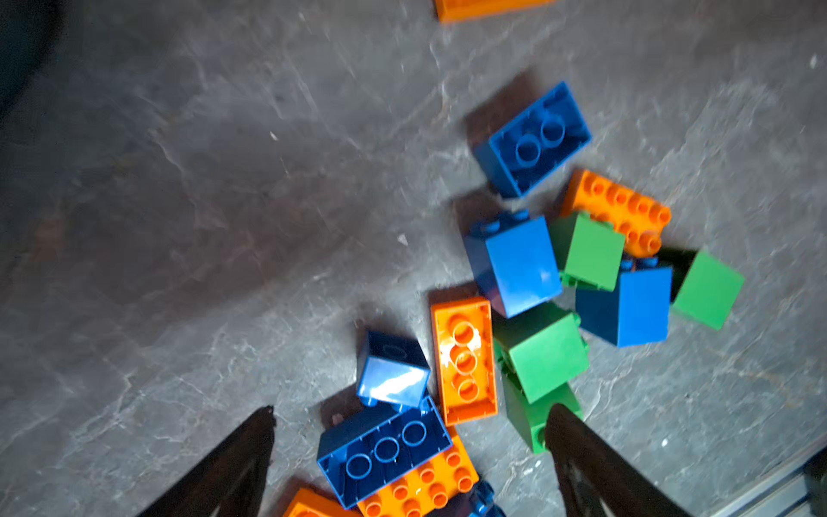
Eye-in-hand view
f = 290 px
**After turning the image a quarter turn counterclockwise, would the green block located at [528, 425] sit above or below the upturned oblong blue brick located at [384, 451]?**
above

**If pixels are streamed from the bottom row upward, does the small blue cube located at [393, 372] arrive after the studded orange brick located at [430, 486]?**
yes

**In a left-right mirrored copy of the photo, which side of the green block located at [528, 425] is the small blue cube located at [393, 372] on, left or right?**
right

